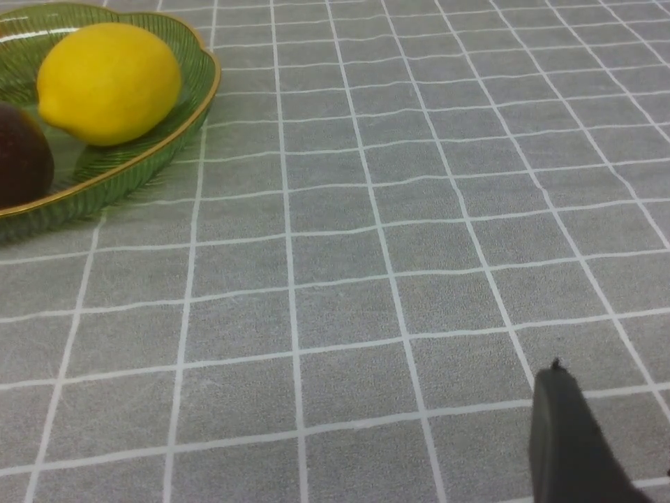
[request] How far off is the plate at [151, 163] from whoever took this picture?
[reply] Around 347 millimeters
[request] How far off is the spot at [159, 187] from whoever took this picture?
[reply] Around 374 millimeters
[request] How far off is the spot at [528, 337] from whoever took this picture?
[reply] Around 271 millimeters
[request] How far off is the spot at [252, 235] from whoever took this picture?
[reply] Around 337 millimeters
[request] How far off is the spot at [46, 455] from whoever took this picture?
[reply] Around 245 millimeters
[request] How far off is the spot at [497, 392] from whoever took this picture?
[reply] Around 251 millimeters
